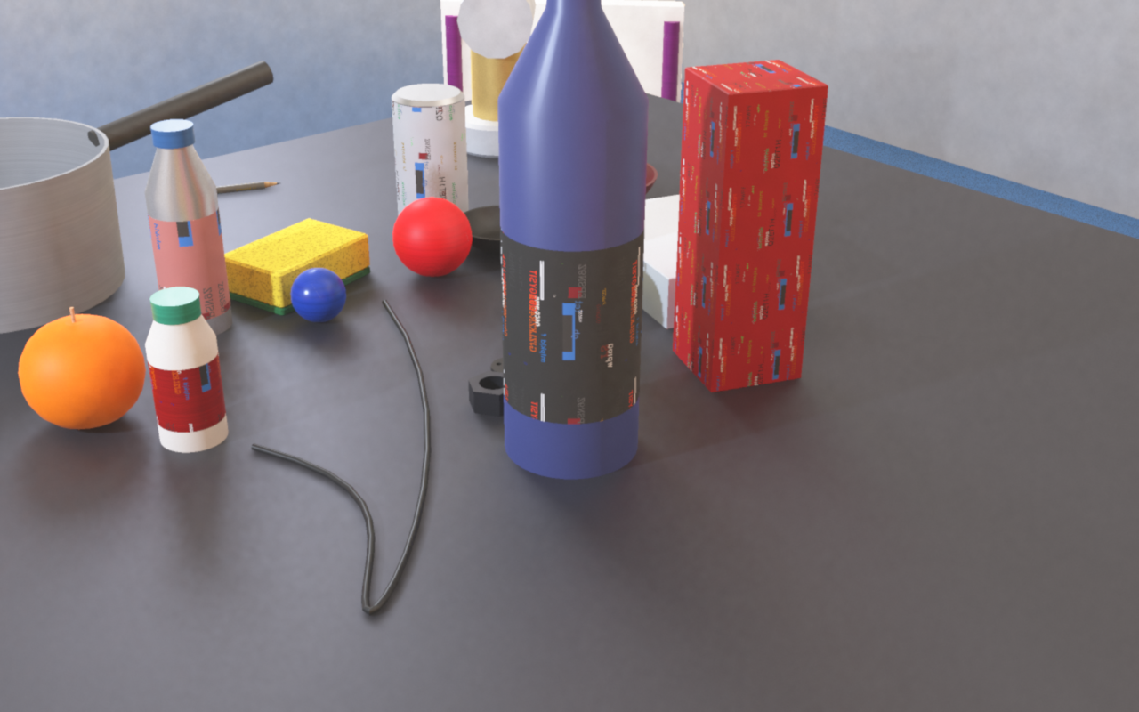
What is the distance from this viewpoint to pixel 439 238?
108.0 cm

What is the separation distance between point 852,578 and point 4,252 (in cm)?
66.9

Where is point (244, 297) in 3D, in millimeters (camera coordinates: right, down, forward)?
(-263, -47, 1067)

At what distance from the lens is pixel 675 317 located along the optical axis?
97.9 centimetres

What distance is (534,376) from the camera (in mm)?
807

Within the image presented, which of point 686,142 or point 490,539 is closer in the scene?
point 490,539

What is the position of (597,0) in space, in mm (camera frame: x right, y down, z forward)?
(16, -198, 734)

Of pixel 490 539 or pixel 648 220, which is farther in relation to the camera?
pixel 648 220

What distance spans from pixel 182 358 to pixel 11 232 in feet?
0.836

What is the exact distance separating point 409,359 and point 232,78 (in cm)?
36.1

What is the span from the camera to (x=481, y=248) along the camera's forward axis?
1.152 metres

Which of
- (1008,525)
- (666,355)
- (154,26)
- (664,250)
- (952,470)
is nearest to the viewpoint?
(1008,525)

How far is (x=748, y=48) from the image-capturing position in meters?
4.706

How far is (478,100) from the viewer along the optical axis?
1.408 m

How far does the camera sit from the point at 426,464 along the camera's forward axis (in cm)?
84.0

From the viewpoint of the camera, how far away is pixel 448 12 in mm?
2285

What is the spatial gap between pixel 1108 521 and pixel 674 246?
0.412 metres
